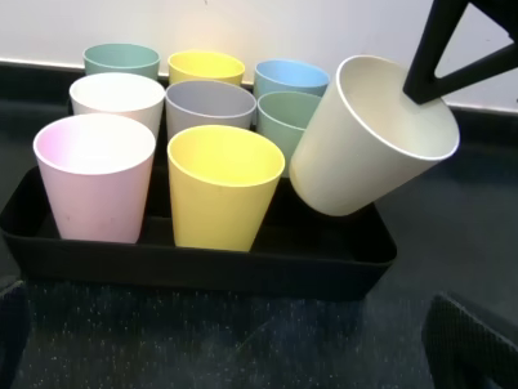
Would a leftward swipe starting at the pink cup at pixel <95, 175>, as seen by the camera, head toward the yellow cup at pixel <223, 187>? no
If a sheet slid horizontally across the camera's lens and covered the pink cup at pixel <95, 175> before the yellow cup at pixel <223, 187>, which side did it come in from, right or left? left
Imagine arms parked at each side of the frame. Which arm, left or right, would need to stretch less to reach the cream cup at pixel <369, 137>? right
